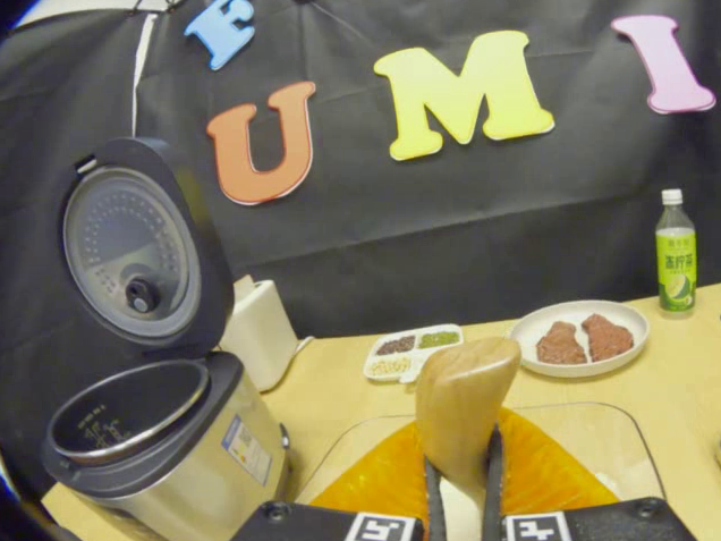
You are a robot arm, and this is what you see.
Question: Determine whether point (304, 262) is positioned farther from the camera than the green-labelled bottle at (673, 255). Answer yes or no.
Answer: yes

Question: Determine whether point (451, 160) is positioned farther from the camera than the small divided tray at (410, 352). Answer yes or no.
Answer: yes

Question: Determine whether the white plate at (580, 338) is positioned farther from the camera than the wooden spoon at (465, 402). Answer yes or no.
Answer: yes

Question: Determine whether point (242, 109) is positioned farther from the camera than point (281, 375). Answer yes or no.
Answer: yes

Question: Give me the depth of point (212, 64). In centimeters, please.
Answer: around 82.5 cm

